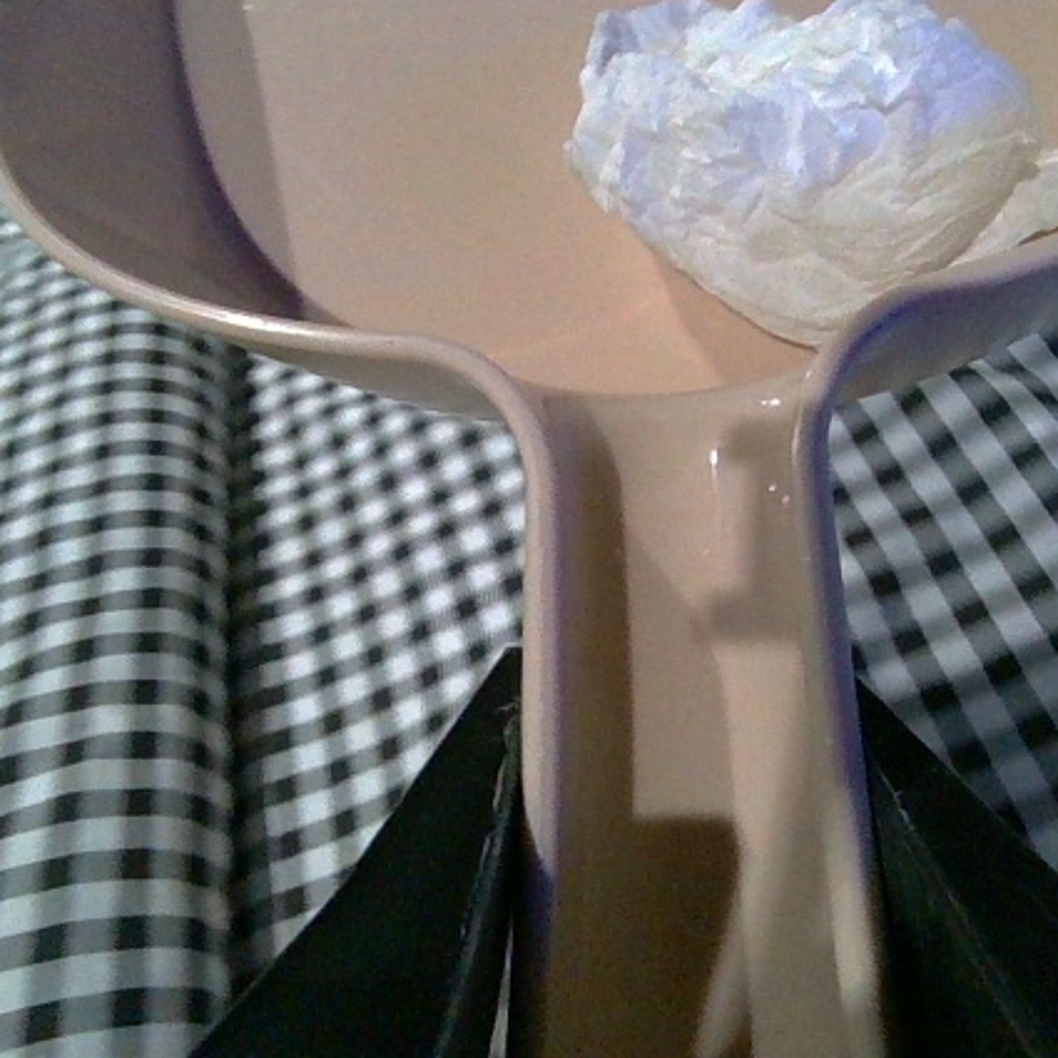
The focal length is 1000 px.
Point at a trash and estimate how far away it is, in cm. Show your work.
Pixel: (807, 140)
Edge pixels: (713, 295), (940, 18)
Apparent size = sqrt((940 - 713)**2 + (295 - 18)**2) = 358 px
Physical size ~ 5.2 cm
Distance = focal length * physical size / apparent size = 1000 * 5.2 / 358 = 14.5 cm
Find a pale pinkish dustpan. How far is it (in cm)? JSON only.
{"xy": [387, 88], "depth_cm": 20.2}
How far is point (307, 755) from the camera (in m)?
0.356
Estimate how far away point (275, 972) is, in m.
0.062
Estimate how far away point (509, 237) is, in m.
0.186
